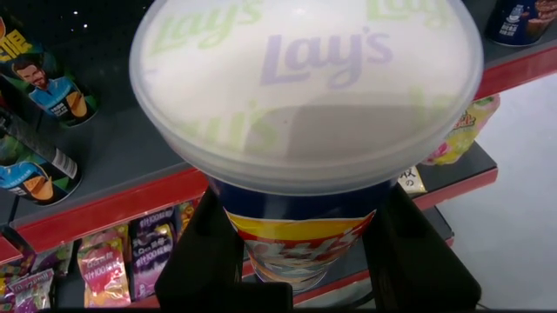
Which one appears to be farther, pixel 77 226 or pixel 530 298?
pixel 530 298

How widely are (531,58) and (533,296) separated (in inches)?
42.01

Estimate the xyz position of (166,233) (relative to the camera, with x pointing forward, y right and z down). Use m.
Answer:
(0.733, -0.287, 0.182)

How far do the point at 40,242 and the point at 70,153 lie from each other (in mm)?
119

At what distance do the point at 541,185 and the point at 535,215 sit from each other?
5.80 inches

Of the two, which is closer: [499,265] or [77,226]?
[77,226]

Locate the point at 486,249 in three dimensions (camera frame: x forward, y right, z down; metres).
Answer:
(1.116, 0.820, 0.338)

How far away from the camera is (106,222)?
359 mm

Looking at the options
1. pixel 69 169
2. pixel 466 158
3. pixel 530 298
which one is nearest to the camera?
pixel 69 169

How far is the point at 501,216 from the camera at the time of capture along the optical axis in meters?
1.17

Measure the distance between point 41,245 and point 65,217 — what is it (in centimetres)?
5.5

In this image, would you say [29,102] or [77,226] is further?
[29,102]

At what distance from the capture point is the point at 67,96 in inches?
15.39

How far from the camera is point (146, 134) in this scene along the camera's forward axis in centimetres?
39.0

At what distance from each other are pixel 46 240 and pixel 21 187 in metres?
0.08

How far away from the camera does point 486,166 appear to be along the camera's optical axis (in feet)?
2.41

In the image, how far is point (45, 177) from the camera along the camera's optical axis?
32.6 cm

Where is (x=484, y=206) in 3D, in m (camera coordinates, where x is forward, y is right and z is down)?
(1.199, 0.872, 0.184)

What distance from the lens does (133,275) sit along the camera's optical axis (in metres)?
0.70

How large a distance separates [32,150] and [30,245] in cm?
13.2

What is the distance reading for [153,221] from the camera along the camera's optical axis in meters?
0.75

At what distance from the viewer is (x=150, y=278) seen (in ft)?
2.23

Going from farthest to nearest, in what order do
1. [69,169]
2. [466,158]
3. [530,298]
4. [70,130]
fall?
[530,298]
[466,158]
[70,130]
[69,169]
